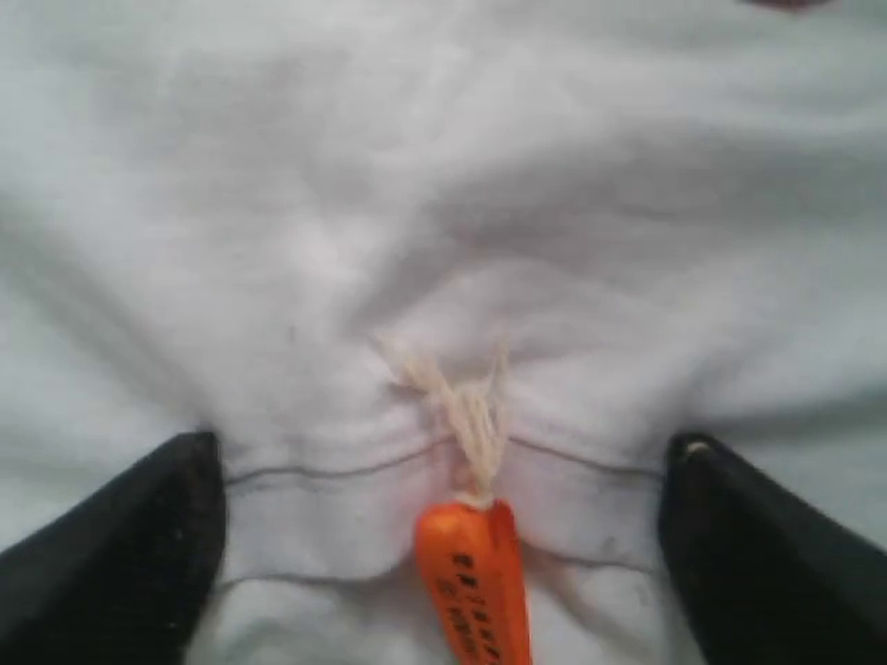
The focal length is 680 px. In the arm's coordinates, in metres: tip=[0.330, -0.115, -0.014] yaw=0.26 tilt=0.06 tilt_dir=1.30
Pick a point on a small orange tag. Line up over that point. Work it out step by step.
Small orange tag: pixel (466, 546)
Going straight down, the gripper lands at: (450, 484)
Offset right in the image ~ 0.002 m
Offset up in the image ~ 0.001 m
Image right, in the arm's axes = (cos(yaw), sin(yaw)) = (cos(0.26), sin(0.26)) = (0.966, 0.257)
Image up, in the arm's axes = (-sin(yaw), cos(yaw)) = (-0.257, 0.966)
Move = offset right * image right + offset up * image up = 0.002 * (0.966, 0.257) + 0.001 * (-0.257, 0.966) = (0.002, 0.001) m
New position = tip + move = (0.330, -0.115) + (0.002, 0.001) = (0.332, -0.114) m
Distance to move = sqrt(0.002**2 + 0.001**2) = 0.002 m
Lined up to begin with (within 0.02 m)? 0.002 < 0.02, so yes
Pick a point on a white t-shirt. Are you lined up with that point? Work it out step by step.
White t-shirt: pixel (635, 187)
Going straight down, the gripper lands at: (450, 484)
Offset right in the image ~ 0.030 m
Offset up in the image ~ 0.051 m
Image right, in the arm's axes = (cos(yaw), sin(yaw)) = (cos(0.26), sin(0.26)) = (0.966, 0.257)
Image up, in the arm's axes = (-sin(yaw), cos(yaw)) = (-0.257, 0.966)
Move = offset right * image right + offset up * image up = 0.030 * (0.966, 0.257) + 0.051 * (-0.257, 0.966) = (0.016, 0.057) m
New position = tip + move = (0.330, -0.115) + (0.016, 0.057) = (0.346, -0.058) m
Distance to move = sqrt(0.016**2 + 0.057**2) = 0.059 m
Lined up (within 0.02 m)? 0.059 >= 0.02, so no
